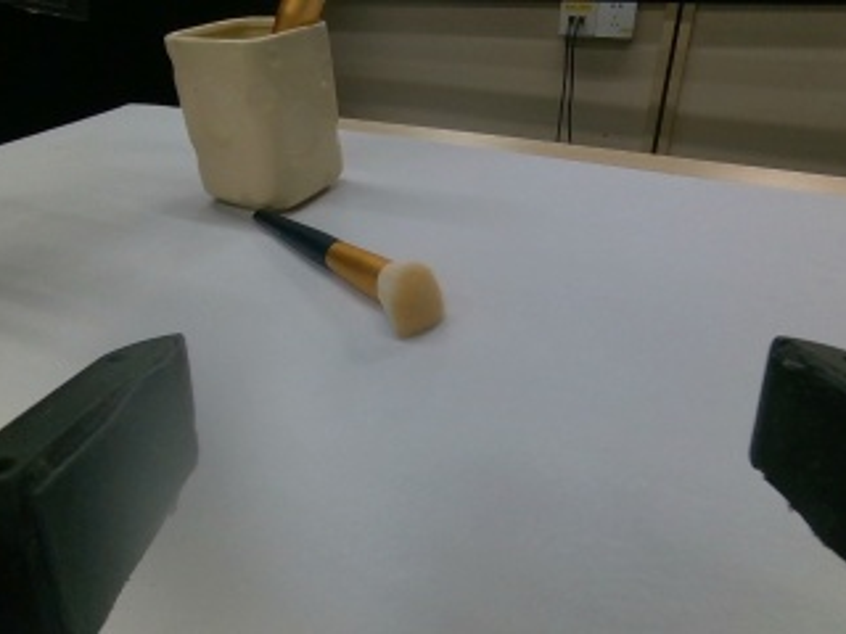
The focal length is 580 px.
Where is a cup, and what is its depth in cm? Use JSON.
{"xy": [255, 72], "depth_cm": 32.9}
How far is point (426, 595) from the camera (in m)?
0.164
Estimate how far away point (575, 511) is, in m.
0.184
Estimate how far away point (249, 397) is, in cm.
23.7
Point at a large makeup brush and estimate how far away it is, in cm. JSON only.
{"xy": [397, 283], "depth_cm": 26.2}
